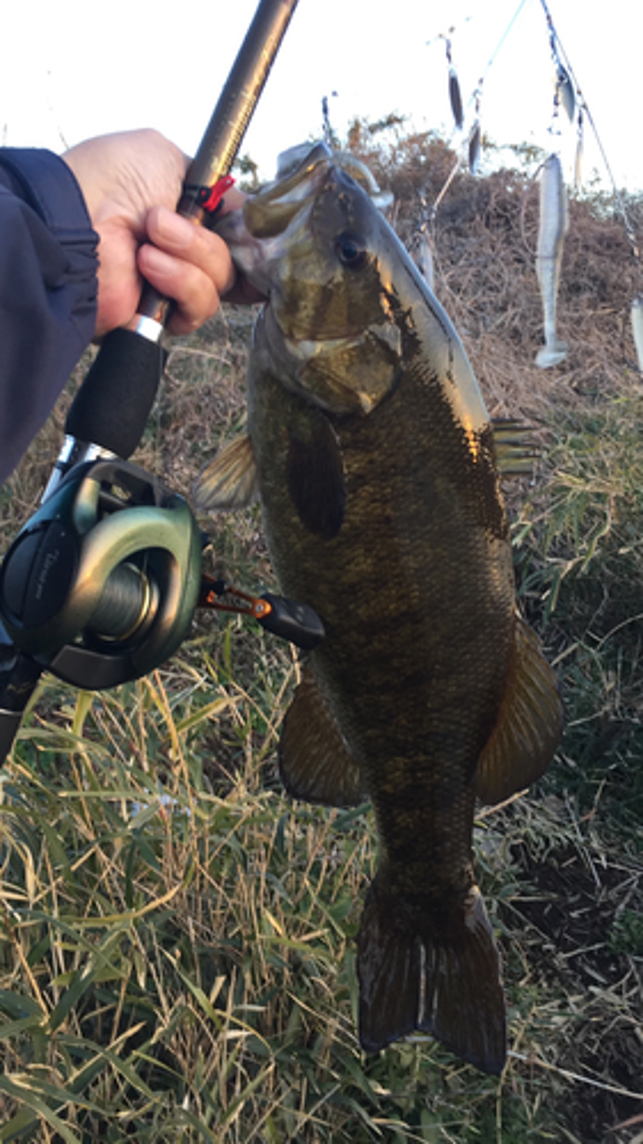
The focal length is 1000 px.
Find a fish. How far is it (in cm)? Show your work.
Position in the image: (387, 586)
Opposite edges: (319, 147), (477, 1067)
Apparent span = sqrt((477 - 319)^2 + (1067 - 147)^2) = 933 px
Real span ≈ 41.0 cm
Distance from the camera = focal length * real span / apparent span = 1000 * 41.0 / 933 = 43.9 cm
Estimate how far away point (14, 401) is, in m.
0.40
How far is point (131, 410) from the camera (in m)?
0.45
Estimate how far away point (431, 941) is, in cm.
47.4
